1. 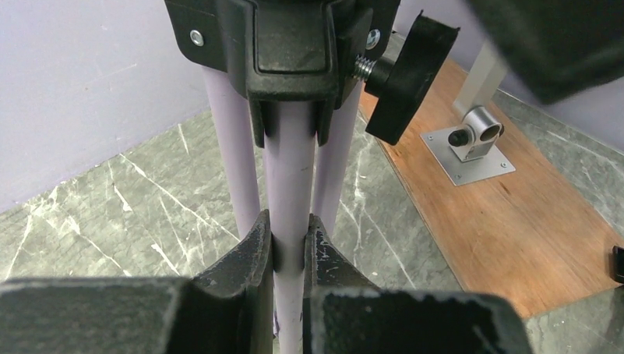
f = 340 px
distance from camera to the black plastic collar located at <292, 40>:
0.08m
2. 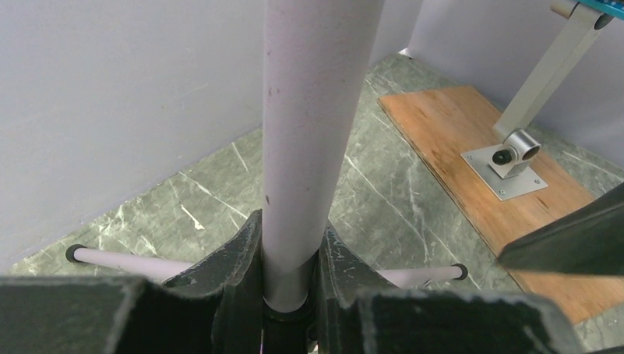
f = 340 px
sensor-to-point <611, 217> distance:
0.13m
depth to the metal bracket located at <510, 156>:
0.49m
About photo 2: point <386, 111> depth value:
0.61m
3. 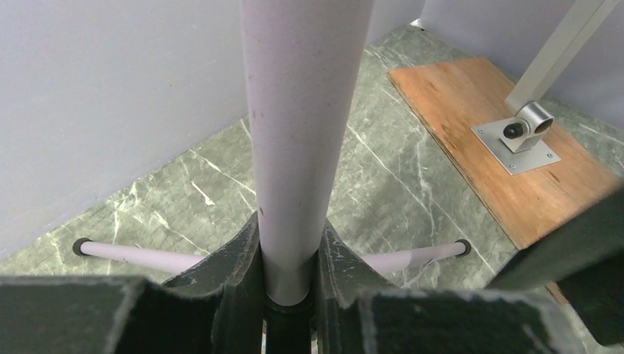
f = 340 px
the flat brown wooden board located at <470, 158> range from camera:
0.50m
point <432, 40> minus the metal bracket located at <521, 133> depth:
0.24m
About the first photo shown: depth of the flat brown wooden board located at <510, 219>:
0.42m
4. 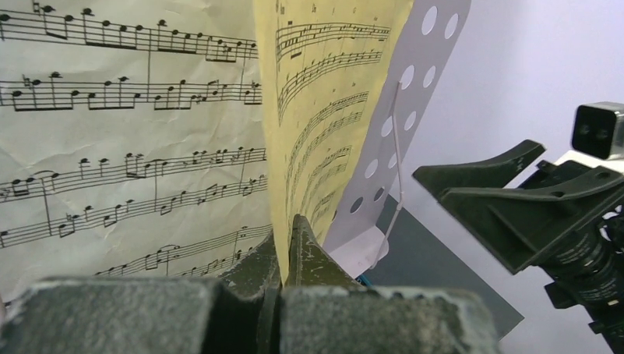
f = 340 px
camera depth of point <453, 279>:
0.66m
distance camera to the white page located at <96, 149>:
0.12m
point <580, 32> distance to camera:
0.62m
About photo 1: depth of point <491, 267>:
0.38m
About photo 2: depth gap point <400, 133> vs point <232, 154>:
0.08m
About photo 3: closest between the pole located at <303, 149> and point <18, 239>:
the pole located at <303, 149>
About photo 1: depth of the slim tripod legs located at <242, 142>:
0.15m
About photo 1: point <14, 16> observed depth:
0.31m
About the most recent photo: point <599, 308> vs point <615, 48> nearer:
point <599, 308>
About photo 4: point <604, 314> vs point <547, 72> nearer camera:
point <604, 314>
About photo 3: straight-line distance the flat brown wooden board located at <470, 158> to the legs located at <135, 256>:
0.46m
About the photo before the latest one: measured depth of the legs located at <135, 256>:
0.36m
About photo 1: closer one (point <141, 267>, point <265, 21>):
point <265, 21>
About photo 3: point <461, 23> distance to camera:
0.72m
